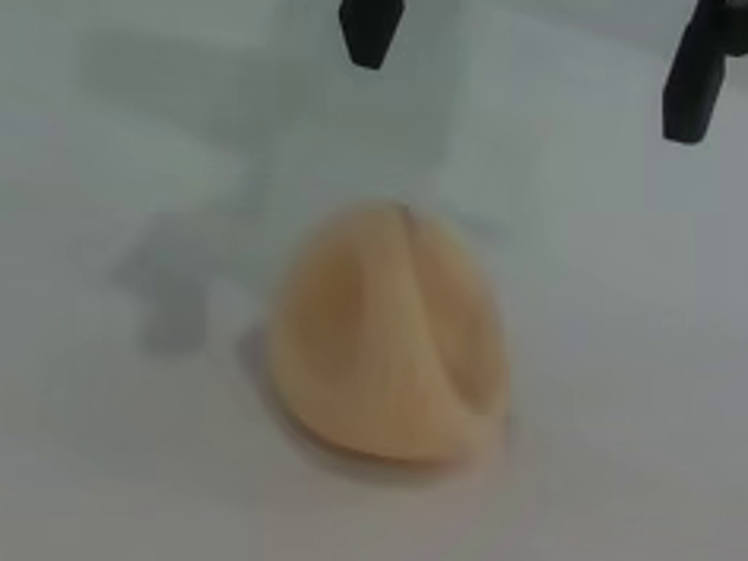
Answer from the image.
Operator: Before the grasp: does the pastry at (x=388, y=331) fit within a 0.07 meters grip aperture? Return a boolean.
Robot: True
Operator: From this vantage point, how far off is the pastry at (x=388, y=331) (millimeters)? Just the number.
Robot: 437
